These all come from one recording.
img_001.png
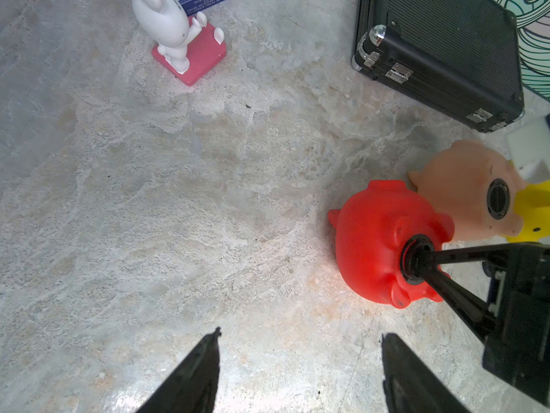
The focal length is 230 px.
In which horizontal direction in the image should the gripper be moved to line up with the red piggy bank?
Right.

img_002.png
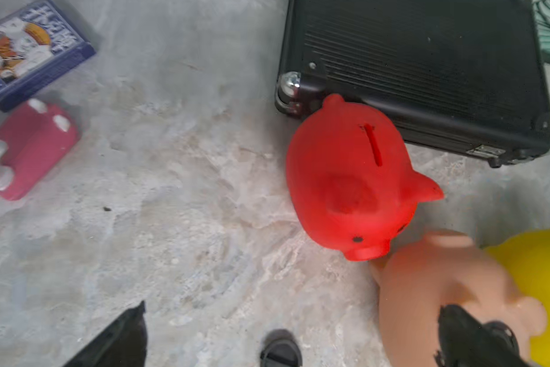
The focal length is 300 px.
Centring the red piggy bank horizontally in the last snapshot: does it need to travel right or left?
Left.

